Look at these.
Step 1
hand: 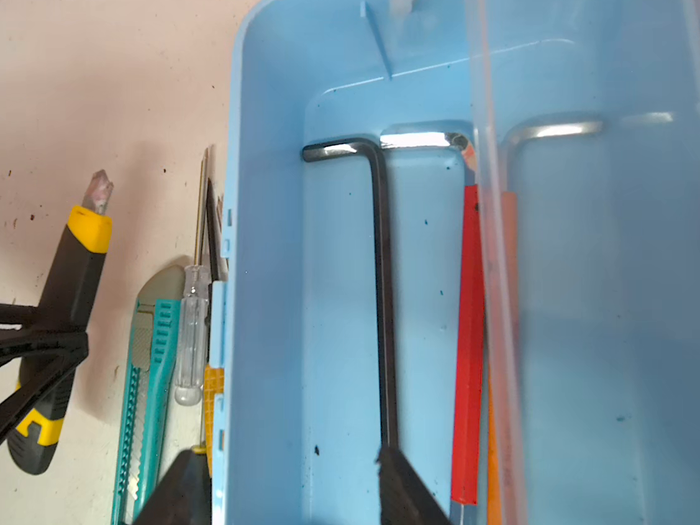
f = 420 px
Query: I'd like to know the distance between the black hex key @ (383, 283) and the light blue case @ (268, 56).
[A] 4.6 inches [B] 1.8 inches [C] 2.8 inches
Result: A
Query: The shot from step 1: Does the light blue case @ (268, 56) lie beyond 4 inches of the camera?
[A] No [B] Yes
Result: B
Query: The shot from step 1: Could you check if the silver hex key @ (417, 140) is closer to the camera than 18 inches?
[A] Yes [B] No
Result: A
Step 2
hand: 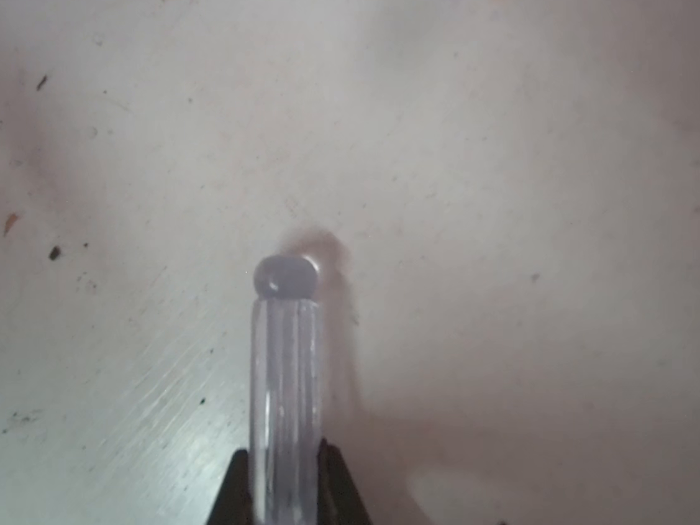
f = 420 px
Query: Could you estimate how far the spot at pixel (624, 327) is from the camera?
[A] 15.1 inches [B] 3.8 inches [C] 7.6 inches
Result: B
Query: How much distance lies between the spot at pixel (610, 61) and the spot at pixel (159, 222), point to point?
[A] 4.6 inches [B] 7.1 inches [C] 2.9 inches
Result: A
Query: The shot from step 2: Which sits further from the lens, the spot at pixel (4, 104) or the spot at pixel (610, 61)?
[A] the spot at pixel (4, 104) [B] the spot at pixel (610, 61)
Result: A
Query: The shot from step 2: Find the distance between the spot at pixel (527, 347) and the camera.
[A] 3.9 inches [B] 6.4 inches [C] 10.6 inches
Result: A
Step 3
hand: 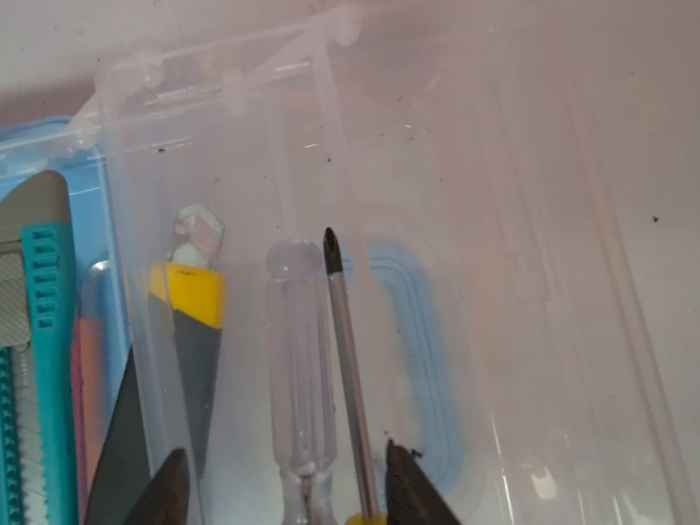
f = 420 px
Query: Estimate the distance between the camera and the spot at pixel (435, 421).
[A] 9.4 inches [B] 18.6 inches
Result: A
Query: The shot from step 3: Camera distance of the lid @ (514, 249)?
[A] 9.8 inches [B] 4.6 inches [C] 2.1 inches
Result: A
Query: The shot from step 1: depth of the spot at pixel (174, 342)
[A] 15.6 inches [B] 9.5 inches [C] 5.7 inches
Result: B
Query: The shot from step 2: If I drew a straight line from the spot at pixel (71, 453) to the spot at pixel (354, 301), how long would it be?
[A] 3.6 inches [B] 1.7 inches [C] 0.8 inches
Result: A
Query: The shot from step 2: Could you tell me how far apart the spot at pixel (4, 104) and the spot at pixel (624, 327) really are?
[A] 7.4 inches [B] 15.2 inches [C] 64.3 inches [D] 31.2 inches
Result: A
